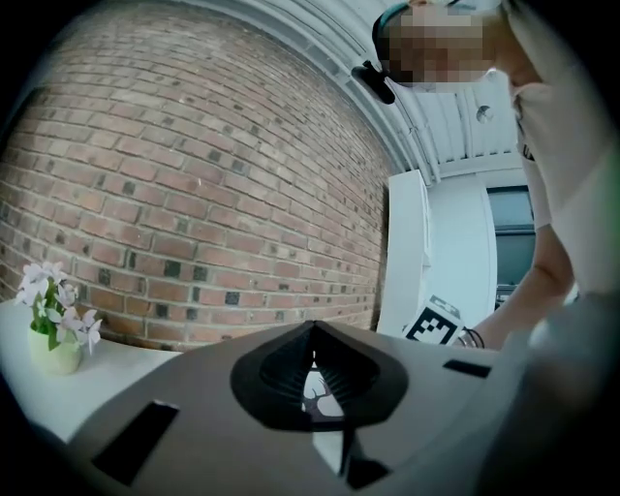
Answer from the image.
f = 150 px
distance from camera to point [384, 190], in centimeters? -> 114.4 centimeters
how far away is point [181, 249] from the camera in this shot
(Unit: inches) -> 12.3 inches
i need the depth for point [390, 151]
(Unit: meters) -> 1.436 meters
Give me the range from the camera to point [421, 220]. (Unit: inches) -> 32.9 inches
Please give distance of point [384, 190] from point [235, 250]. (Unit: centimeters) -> 125.2 centimeters
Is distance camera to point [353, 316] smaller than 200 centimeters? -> yes
